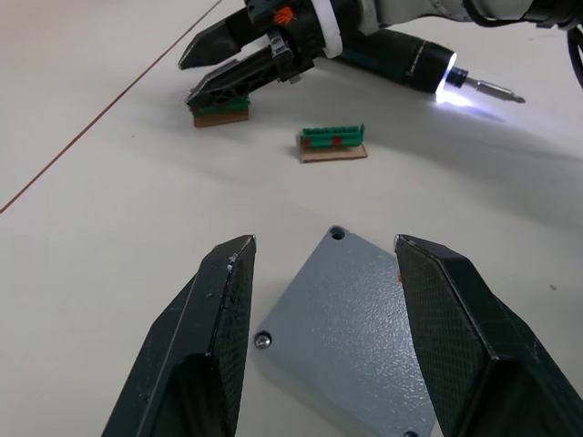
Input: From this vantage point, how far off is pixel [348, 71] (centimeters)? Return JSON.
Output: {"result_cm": 34.1}
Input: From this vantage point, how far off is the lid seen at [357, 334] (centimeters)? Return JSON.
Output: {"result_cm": 14.9}
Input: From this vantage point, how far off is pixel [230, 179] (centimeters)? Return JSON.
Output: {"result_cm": 26.2}
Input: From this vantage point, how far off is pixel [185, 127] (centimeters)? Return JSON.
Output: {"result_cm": 28.9}
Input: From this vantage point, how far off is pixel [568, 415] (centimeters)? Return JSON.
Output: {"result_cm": 4.9}
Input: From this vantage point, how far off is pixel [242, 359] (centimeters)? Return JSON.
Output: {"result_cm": 8.0}
